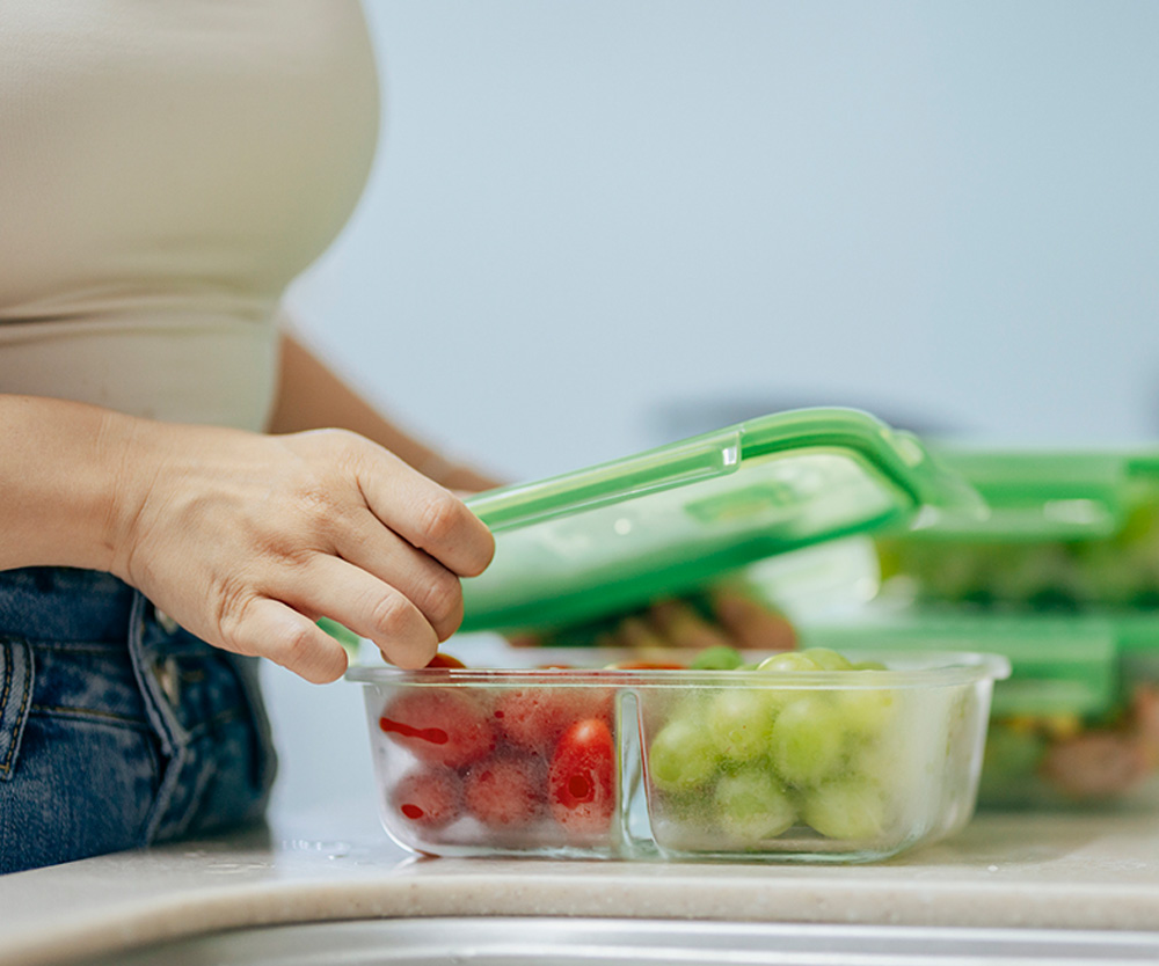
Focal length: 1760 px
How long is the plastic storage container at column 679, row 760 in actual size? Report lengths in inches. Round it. 7in.
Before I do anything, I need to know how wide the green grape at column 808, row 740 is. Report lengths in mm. 27mm.
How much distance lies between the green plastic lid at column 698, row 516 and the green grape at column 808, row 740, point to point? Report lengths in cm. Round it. 14cm.
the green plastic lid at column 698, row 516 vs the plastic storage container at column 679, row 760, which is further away The green plastic lid.
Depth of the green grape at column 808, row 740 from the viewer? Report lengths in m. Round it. 0.52m.
